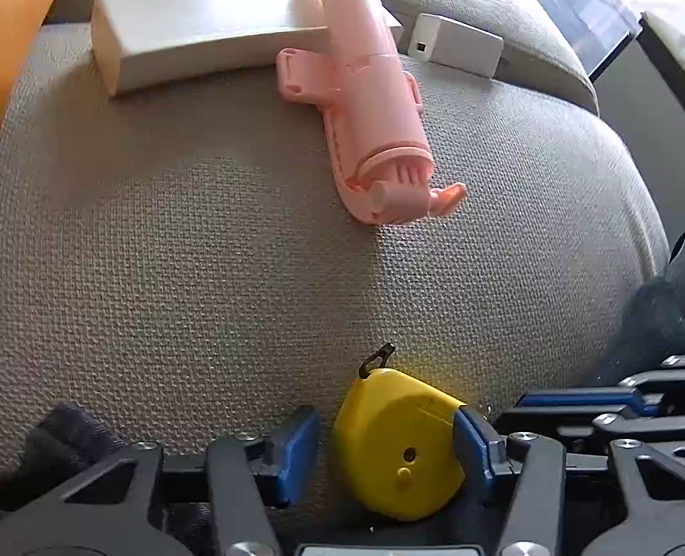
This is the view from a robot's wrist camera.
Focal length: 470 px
Operator: Can you measure the sofa cushion at (197, 262) to the yellow tape measure at (401, 451)?
Robot: roughly 9.1 cm
Operator: Give me the direct distance from the spot at (136, 311) to the spot at (257, 151).
Robot: roughly 8.0 cm
Operator: At what distance from the camera does the sofa cushion at (197, 262) appear?
Robot: roughly 15.5 cm
Operator: Given the spot at (243, 33) and the yellow tape measure at (401, 451), return the one closer to the camera.
Robot: the yellow tape measure at (401, 451)
Operator: Say which is nearer to the lens: the spot at (257, 151) or the spot at (136, 311).
Robot: the spot at (136, 311)
Operator: What distance is the spot at (17, 136) from the camera at?
Robot: roughly 15.1 cm
Operator: What's the length of the vector from the spot at (45, 153) to the spot at (17, 136)?
Robot: roughly 1.9 cm
Operator: please estimate depth for the spot at (97, 144)
Robot: roughly 16.1 cm
